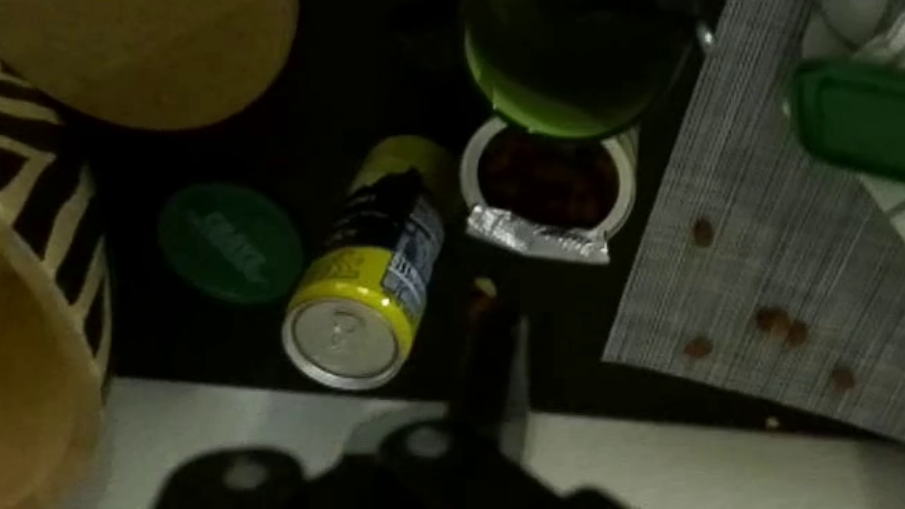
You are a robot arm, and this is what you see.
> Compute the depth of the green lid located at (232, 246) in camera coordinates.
0.603 metres
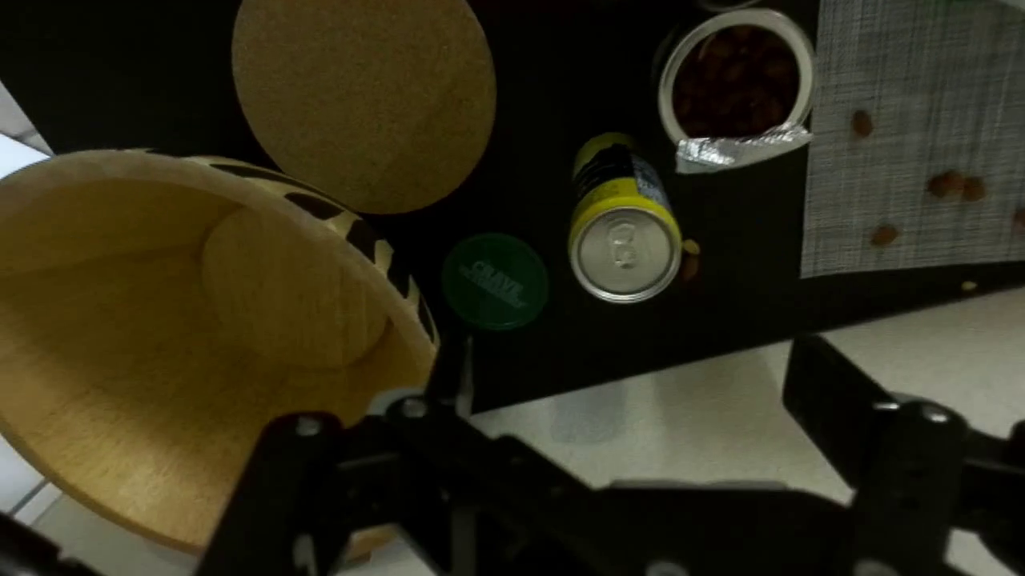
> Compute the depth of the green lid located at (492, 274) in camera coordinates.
0.467 metres
